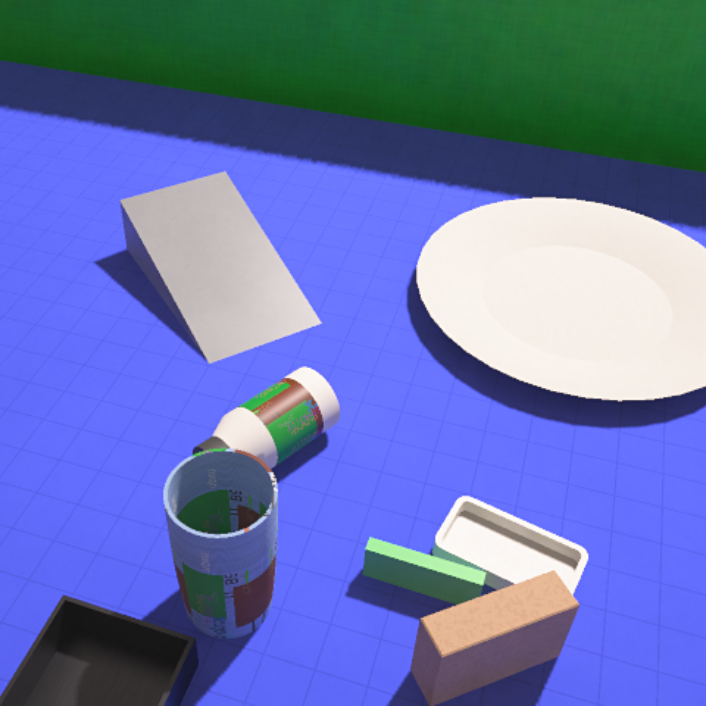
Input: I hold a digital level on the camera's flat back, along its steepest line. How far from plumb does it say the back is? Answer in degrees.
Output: 42 degrees.
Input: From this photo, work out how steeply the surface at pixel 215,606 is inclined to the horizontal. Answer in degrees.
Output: 87 degrees.
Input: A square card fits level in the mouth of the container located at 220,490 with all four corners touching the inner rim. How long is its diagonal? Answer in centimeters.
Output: 5.1cm.
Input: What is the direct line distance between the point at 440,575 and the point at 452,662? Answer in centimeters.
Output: 6.4cm.
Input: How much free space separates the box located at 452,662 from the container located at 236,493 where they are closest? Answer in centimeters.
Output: 7.8cm.
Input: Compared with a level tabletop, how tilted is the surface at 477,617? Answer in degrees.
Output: 0 degrees.
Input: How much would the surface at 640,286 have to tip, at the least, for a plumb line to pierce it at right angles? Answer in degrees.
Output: 0 degrees.
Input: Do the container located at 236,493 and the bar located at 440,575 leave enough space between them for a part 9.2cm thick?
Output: No.
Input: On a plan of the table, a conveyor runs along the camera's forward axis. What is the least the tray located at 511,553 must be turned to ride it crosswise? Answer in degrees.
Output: 29 degrees.
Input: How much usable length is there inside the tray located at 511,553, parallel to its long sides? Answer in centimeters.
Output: 7.2cm.
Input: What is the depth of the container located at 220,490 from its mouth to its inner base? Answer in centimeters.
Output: 8.7cm.
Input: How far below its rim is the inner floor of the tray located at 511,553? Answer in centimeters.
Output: 0.9cm.
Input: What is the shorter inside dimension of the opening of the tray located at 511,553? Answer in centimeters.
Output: 3.6cm.
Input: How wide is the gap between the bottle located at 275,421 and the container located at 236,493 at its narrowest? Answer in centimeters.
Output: 3.9cm.
